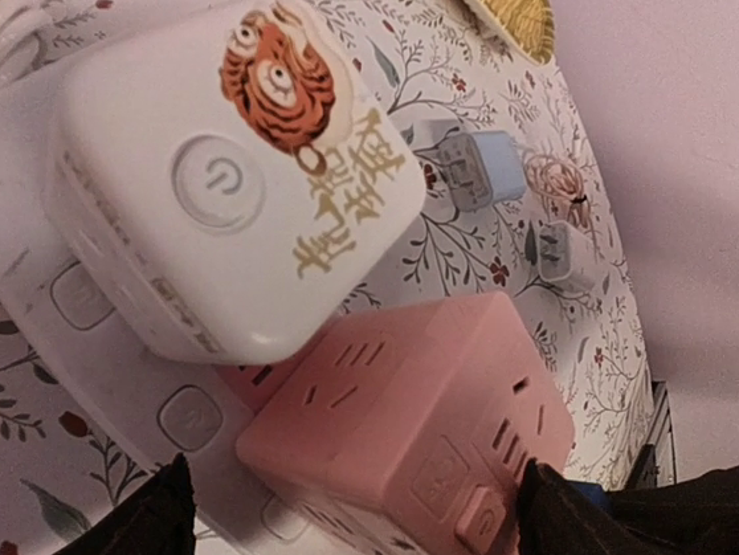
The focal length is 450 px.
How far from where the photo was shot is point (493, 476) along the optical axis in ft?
0.295

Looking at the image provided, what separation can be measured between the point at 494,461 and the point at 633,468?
42.2cm

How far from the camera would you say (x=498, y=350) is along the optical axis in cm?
9.7

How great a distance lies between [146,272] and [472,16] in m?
0.345

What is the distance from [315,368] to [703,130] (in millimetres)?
496

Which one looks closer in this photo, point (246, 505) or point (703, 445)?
point (246, 505)

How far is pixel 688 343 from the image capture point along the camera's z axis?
474 millimetres

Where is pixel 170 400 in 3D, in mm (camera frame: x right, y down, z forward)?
(-50, 32, 105)

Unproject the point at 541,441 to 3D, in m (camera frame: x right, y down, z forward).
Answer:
(0.044, 0.042, 0.105)

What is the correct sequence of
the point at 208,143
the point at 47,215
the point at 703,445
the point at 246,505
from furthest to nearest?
1. the point at 703,445
2. the point at 246,505
3. the point at 47,215
4. the point at 208,143

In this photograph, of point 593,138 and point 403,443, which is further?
point 593,138

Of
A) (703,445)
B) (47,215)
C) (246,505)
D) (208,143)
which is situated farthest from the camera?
(703,445)

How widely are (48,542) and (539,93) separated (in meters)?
0.443

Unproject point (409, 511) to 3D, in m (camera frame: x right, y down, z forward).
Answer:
(0.008, 0.042, 0.074)

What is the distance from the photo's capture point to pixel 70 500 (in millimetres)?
104

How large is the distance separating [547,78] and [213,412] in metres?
0.419

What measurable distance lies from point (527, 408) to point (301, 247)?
7.0 cm

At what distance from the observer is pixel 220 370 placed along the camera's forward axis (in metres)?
0.115

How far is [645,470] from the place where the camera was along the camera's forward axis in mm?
389

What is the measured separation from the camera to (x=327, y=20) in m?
0.207

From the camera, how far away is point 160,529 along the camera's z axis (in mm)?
74

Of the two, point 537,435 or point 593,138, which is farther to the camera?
point 593,138

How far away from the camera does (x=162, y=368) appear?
0.105 meters
